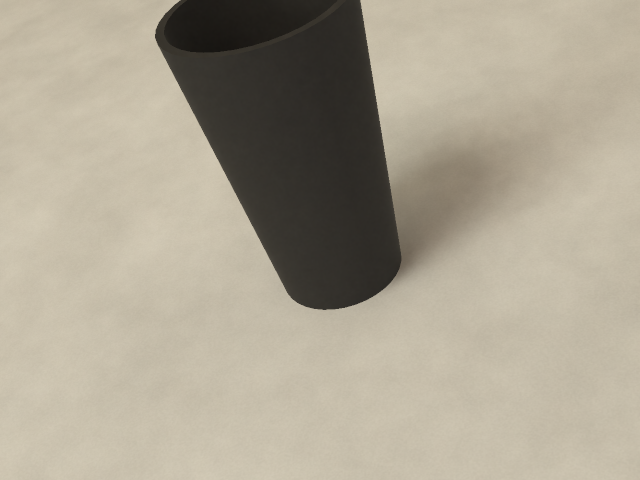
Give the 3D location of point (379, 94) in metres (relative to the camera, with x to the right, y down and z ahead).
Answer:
(0.029, -0.070, 0.463)

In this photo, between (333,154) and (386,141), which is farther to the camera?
(386,141)

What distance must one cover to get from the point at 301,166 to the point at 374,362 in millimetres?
71

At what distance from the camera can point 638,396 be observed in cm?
28.3

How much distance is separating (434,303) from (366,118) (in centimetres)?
7.2

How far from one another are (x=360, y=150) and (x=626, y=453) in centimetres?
12.3

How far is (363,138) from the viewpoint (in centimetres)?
31.2

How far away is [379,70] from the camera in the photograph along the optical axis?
48.2 cm

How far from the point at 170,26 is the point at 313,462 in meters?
0.147

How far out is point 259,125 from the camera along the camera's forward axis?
0.293m

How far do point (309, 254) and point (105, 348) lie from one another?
9.4 centimetres

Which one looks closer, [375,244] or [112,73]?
[375,244]

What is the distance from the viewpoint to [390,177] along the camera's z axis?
40.6 centimetres

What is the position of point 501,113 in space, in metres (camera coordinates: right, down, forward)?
(0.080, -0.056, 0.421)

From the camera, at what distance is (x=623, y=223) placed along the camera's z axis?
1.128 feet

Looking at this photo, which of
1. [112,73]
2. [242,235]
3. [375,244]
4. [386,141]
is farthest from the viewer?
[112,73]

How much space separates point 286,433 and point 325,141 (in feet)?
0.310

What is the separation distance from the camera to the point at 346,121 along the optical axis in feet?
0.991

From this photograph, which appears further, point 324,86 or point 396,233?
point 396,233

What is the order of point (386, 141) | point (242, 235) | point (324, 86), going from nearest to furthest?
point (324, 86), point (242, 235), point (386, 141)

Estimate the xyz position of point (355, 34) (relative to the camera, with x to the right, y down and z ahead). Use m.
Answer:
(0.011, -0.063, 0.294)

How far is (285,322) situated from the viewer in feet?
1.151

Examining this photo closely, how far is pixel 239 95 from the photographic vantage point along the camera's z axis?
0.286 metres
